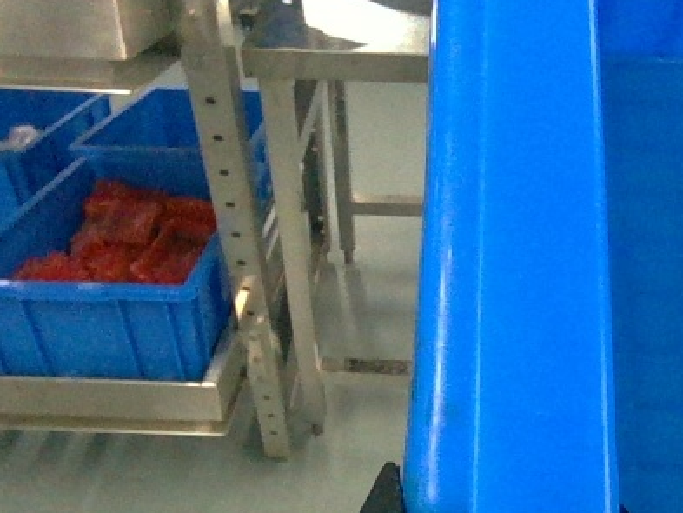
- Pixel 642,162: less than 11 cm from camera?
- No.
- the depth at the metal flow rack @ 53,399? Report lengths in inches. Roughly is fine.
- About 42 in.
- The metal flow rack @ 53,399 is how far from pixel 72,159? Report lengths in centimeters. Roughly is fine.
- About 64 cm.
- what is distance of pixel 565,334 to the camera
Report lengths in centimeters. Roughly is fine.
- About 7 cm.
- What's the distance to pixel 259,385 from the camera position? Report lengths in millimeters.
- About 1177 mm.
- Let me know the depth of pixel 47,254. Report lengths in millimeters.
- About 1230 mm.
